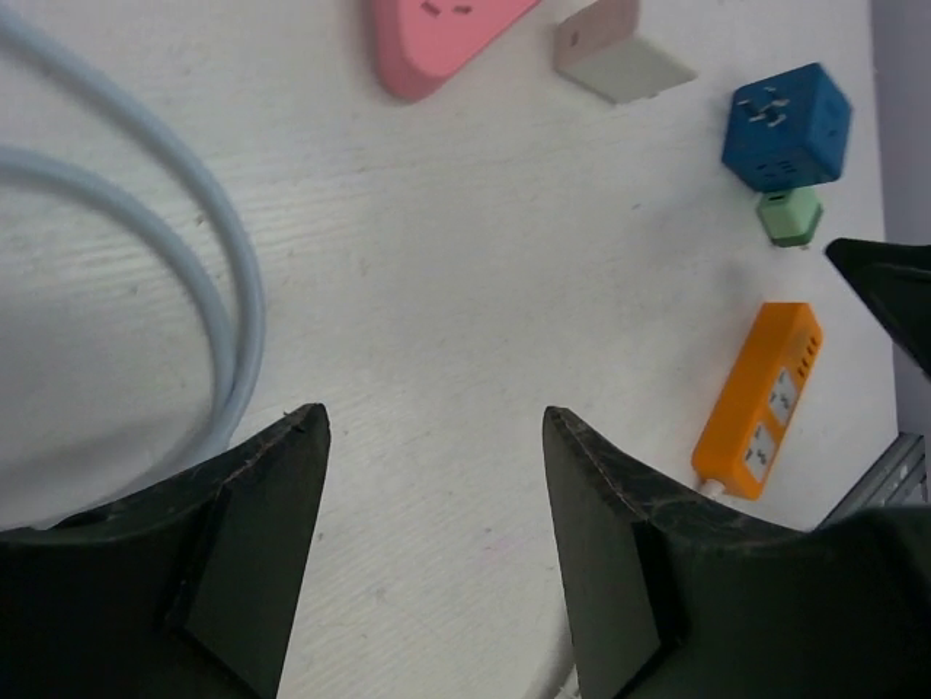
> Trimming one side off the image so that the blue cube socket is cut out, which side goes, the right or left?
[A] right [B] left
[A] right
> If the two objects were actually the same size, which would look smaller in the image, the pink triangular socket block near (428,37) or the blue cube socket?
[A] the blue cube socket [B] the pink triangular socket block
[A] the blue cube socket
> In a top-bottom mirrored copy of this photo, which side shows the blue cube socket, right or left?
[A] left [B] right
[B] right
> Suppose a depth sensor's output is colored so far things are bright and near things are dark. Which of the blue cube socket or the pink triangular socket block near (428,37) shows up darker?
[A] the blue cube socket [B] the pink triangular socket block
[B] the pink triangular socket block
